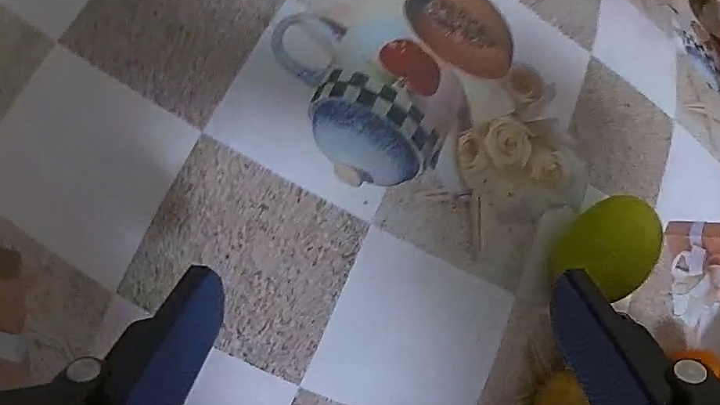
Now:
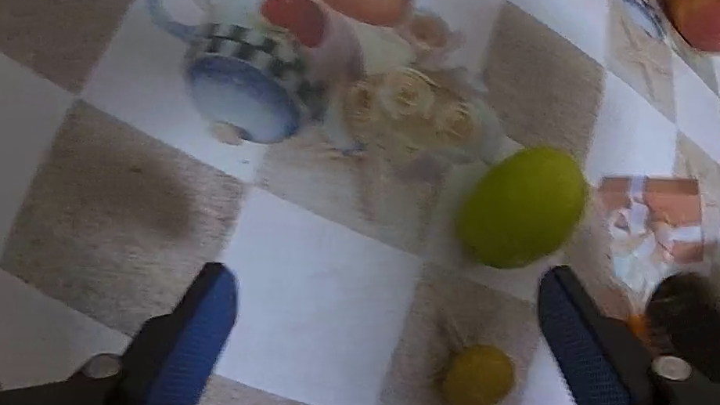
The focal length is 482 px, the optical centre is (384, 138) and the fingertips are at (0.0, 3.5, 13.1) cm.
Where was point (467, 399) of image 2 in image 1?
out of view
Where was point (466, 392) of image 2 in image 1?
out of view
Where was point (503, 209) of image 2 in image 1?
[589, 252]
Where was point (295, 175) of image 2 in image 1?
[410, 216]
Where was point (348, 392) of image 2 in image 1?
out of view
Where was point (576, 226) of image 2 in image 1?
[652, 269]
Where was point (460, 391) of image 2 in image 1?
out of view
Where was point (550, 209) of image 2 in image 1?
[629, 253]
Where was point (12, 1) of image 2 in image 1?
[127, 29]
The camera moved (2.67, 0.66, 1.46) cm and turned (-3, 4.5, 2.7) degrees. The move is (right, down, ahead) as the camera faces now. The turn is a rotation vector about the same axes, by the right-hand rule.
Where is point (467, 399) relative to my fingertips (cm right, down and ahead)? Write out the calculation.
In image 1: out of view, so can't triangulate
Estimated depth ~ 14.8 cm
Right of the camera ~ 2.9 cm
Down from the camera ~ 9.1 cm
From the fingertips = (right, down, depth) - fingertips = (2.9, 9.1, 14.8) - (0.0, 3.5, 13.1) = (2.9, 5.6, 1.7) cm
Would the fingertips close on that exact spot? no
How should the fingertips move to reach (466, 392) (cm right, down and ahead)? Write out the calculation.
In image 1: out of view, so can't triangulate
Estimated depth ~ 14.8 cm
Right of the camera ~ 2.8 cm
Down from the camera ~ 8.7 cm
From the fingertips = (right, down, depth) - fingertips = (2.8, 8.7, 14.8) - (0.0, 3.5, 13.1) = (2.8, 5.2, 1.7) cm
Would the fingertips close on that exact spot? no
